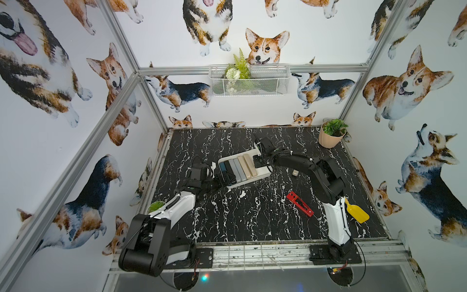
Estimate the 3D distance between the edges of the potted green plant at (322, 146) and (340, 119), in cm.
18.5
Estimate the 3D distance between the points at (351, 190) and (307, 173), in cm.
54.0
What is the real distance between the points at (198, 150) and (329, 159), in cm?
77.9
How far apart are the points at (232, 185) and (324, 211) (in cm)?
46.1
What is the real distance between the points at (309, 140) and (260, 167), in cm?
43.6
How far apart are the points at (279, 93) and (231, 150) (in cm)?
44.2
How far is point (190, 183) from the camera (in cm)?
70.7
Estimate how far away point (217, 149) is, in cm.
113.3
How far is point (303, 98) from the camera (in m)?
1.120
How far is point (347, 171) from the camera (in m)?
1.021
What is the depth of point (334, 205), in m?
0.584
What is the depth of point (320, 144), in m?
1.132
